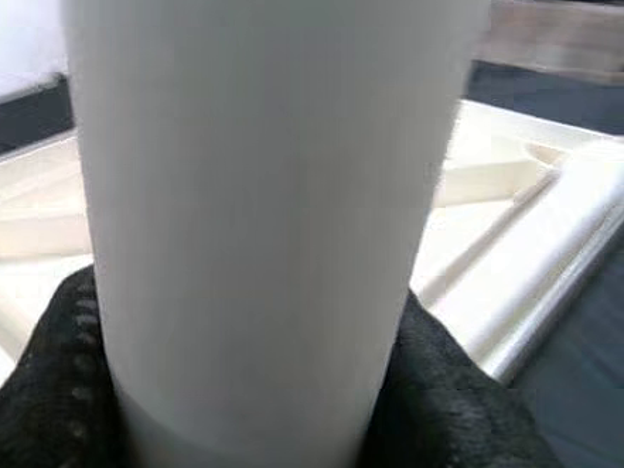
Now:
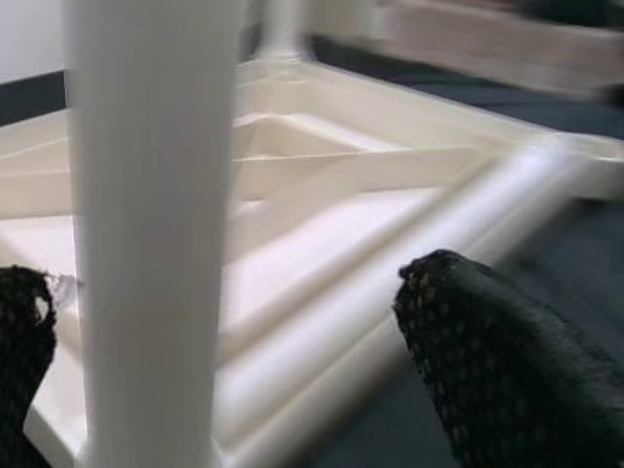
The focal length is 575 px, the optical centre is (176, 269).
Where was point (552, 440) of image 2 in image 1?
on the gripper
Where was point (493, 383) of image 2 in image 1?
on the gripper
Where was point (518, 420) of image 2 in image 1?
on the gripper
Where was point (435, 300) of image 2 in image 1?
on the gripper
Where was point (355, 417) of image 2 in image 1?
out of view
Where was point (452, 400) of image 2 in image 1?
on the gripper
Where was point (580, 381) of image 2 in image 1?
on the gripper
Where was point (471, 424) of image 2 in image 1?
on the gripper
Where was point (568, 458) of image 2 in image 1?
on the gripper
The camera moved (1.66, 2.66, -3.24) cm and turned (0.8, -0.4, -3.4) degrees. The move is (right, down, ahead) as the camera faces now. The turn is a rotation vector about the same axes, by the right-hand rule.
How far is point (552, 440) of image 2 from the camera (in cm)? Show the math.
In image 1: it moves with the camera, so can't triangulate
Depth by eye ≈ 6.2 cm
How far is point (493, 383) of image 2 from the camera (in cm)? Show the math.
In image 1: it moves with the camera, so can't triangulate
Depth by eye ≈ 7.2 cm
